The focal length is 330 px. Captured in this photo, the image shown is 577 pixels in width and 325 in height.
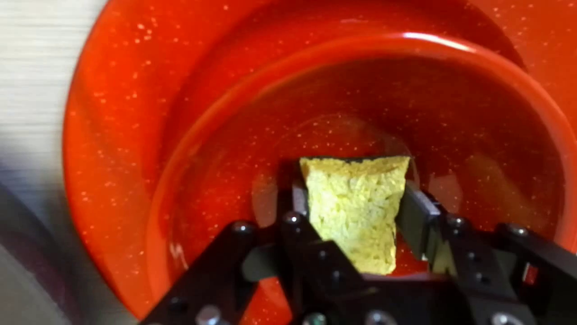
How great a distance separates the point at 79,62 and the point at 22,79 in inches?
1.57

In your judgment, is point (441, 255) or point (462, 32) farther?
point (462, 32)

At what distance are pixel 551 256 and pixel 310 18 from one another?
123mm

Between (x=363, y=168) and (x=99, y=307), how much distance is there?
0.586ft

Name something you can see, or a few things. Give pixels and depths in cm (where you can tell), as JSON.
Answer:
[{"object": "red bowl", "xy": [351, 99]}, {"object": "sponge", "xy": [356, 217], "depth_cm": 15.6}]

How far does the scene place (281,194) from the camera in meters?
0.153

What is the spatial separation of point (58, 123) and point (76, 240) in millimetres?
67

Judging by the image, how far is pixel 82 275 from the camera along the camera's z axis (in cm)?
19.1

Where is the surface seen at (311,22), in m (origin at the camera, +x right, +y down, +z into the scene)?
(0.010, -0.061, 0.143)

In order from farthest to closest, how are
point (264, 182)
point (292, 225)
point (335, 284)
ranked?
point (264, 182) > point (292, 225) > point (335, 284)

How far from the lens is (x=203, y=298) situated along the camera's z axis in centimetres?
8.8

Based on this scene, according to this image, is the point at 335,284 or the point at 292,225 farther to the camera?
the point at 292,225

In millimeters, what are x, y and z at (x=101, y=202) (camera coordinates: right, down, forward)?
(-84, 18, 149)

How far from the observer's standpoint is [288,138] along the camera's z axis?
0.166 m

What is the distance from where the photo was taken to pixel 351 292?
3.24 inches

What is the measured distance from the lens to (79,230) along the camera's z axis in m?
0.153

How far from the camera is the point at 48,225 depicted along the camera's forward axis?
17.6 centimetres

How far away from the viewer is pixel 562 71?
14.6cm
